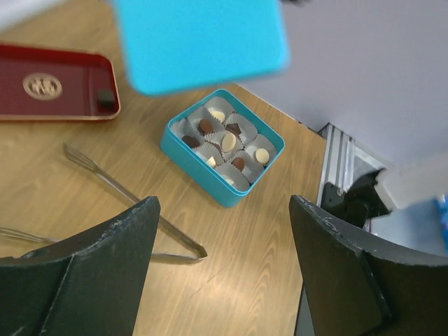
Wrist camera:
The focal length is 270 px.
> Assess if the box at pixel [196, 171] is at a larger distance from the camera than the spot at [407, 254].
yes
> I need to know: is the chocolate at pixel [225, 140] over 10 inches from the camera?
yes
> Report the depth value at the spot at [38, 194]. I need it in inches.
15.1
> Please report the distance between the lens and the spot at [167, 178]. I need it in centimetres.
47.8
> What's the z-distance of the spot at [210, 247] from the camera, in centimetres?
44.6
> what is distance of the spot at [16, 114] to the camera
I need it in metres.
0.427
